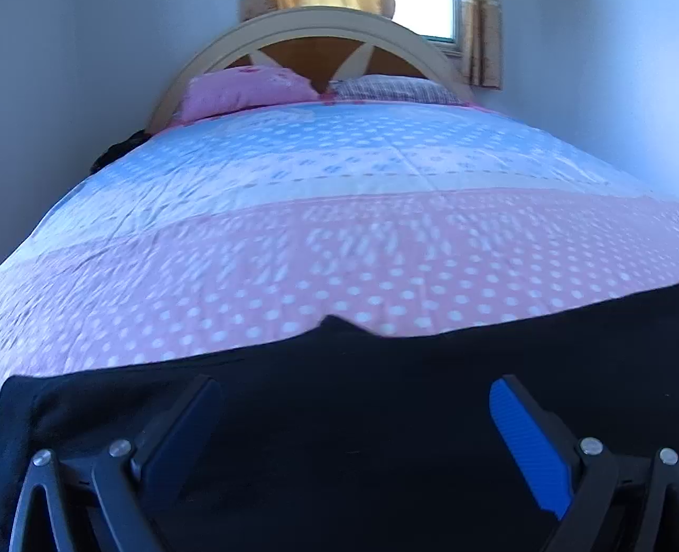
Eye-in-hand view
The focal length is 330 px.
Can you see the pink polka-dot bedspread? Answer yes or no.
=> Yes
